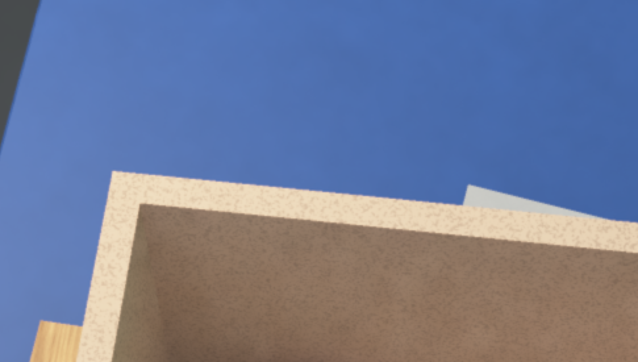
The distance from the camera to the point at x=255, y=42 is 83.2 centimeters.
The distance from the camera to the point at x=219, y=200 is 53.0 centimeters.
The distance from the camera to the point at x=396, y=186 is 78.7 centimeters.
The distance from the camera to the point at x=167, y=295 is 60.4 centimeters.
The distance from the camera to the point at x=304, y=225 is 53.2 centimeters.
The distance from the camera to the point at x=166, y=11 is 84.2 centimeters.
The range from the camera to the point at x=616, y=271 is 54.0 centimeters.
